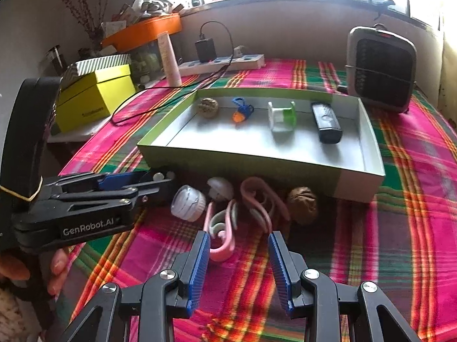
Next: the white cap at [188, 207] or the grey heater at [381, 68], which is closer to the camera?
the white cap
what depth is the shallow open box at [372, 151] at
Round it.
15 centimetres
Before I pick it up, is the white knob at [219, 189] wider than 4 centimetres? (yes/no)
no
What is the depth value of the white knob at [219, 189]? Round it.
16 centimetres
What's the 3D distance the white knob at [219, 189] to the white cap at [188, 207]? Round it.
3 centimetres
